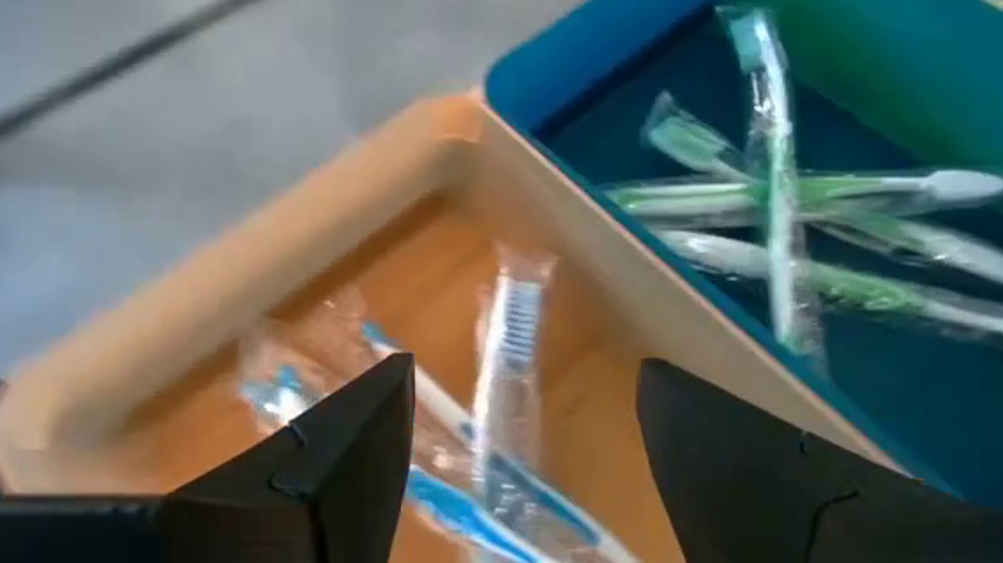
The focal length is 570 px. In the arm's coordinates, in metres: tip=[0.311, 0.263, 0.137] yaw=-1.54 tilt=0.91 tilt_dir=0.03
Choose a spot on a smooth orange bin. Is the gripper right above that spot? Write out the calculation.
Smooth orange bin: pixel (260, 297)
Where the gripper would land: (506, 497)
Offset right in the image ≈ -0.096 m
Offset up in the image ≈ 0.077 m
Image right, in the arm's axes = (cos(yaw), sin(yaw)) = (cos(-1.54), sin(-1.54)) = (0.031, -1.000)
Image up, in the arm's axes = (-sin(yaw), cos(yaw)) = (1.000, 0.031)
Move = offset right · image right + offset up · image up = -0.096 · (0.031, -1.000) + 0.077 · (1.000, 0.031) = (0.074, 0.098) m
New position = tip + move = (0.311, 0.263) + (0.074, 0.098) = (0.385, 0.361) m
Distance to move = √(0.074² + 0.098²) = 0.123 m
Lined up (within 0.02 m)? 0.123 ≥ 0.02, so no
